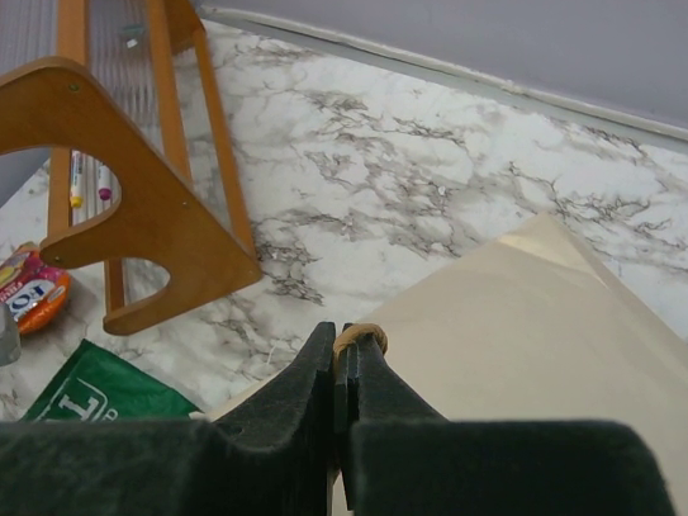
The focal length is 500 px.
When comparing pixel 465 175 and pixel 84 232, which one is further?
pixel 465 175

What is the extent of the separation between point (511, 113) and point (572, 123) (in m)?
0.070

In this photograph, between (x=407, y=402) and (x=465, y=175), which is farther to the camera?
(x=465, y=175)

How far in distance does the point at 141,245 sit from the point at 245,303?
0.137 m

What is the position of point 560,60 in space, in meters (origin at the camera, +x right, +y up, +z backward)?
(0.245, 0.223, -0.556)

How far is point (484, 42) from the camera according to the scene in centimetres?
60.2

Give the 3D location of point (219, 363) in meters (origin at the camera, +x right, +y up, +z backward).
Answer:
(-0.132, -0.112, -0.534)

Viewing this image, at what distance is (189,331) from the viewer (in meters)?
0.565

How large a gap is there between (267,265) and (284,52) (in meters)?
0.367

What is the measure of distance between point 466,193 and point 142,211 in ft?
1.088

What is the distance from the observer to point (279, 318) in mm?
539

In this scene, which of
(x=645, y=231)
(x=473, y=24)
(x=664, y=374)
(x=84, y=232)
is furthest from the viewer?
(x=473, y=24)

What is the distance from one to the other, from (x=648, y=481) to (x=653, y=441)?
367 millimetres

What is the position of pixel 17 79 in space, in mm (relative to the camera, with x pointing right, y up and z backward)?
(-201, 110, -314)

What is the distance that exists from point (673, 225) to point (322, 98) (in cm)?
45.3

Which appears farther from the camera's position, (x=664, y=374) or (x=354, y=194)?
(x=354, y=194)

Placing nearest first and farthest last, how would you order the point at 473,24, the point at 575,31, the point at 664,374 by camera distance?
the point at 664,374, the point at 575,31, the point at 473,24

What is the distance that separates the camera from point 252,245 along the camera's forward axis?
0.574 metres

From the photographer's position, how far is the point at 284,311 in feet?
1.779

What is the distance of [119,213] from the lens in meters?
0.427

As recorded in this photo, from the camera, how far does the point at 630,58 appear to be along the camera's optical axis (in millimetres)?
504

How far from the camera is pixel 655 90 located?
20.24 inches

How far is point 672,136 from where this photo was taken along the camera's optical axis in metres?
0.516
